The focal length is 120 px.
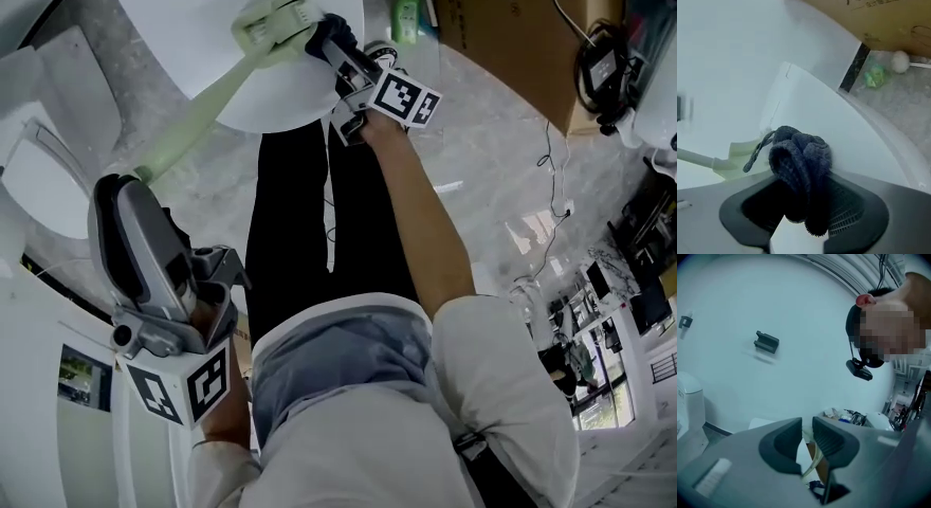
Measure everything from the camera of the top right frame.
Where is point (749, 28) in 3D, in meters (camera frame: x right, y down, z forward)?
(-0.269, -0.465, 0.426)

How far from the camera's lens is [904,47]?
38.0cm

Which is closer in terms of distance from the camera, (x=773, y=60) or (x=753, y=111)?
(x=773, y=60)

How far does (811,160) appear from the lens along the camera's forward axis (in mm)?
97

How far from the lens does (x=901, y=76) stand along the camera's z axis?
0.454m

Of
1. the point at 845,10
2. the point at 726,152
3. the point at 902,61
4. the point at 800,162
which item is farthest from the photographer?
the point at 726,152

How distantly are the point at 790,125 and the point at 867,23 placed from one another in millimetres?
560

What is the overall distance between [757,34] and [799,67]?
1.305 feet

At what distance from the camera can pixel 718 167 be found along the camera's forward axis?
151mm

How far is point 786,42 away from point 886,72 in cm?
57.5

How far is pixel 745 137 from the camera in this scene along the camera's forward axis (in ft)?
2.523

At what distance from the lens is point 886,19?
0.277 meters

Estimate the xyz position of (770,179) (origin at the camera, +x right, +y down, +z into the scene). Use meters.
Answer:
(-0.025, 0.040, 0.087)

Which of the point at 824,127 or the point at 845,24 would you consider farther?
the point at 845,24

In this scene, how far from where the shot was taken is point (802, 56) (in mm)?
575

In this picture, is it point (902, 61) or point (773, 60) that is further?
point (773, 60)

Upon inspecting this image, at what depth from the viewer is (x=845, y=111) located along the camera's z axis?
133 millimetres

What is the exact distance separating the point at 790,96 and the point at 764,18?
0.474m

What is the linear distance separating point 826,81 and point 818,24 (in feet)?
1.119

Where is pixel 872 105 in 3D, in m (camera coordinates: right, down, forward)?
(0.384, -0.111, 0.602)

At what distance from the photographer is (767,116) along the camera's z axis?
515 mm

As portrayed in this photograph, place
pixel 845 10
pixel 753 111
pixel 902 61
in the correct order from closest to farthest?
pixel 845 10
pixel 902 61
pixel 753 111

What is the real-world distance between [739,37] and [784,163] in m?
0.646
